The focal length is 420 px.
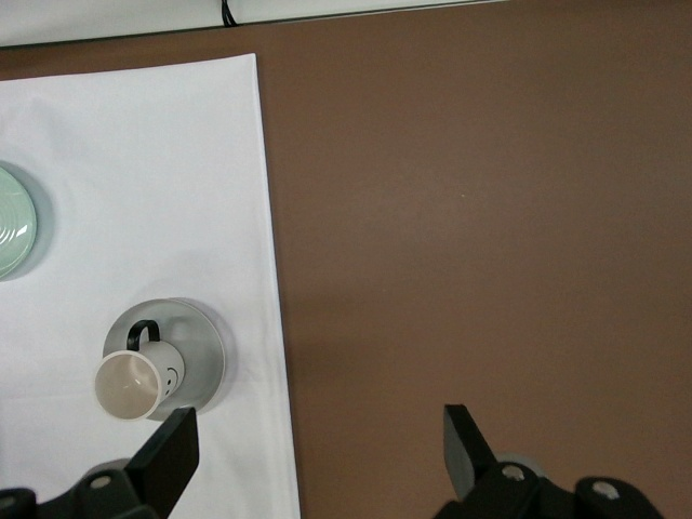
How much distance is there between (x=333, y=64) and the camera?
1.979ft

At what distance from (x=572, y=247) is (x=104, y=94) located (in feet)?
2.378

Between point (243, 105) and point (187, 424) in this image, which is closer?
point (187, 424)

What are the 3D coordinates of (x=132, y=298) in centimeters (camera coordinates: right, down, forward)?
(-32.8, 5.7, 63.1)

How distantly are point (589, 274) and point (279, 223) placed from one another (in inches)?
18.01

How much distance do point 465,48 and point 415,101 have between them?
0.103 m

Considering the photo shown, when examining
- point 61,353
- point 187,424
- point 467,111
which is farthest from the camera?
point 61,353

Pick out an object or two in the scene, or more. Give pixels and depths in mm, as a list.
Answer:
- mug [134, 386]: 623 mm
- gray plate [200, 336]: 625 mm

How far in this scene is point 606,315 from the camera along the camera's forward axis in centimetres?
60.4

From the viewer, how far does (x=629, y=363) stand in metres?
0.606

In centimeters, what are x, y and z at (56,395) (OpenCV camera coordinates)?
(-45.3, 20.8, 64.2)

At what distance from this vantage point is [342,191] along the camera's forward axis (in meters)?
0.611

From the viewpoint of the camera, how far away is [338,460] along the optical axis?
0.629 metres

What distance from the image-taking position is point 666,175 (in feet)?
1.942

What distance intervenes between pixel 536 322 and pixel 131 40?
0.727 metres

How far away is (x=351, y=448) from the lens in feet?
2.058

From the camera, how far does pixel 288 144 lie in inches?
24.05

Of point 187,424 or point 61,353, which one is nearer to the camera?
point 187,424
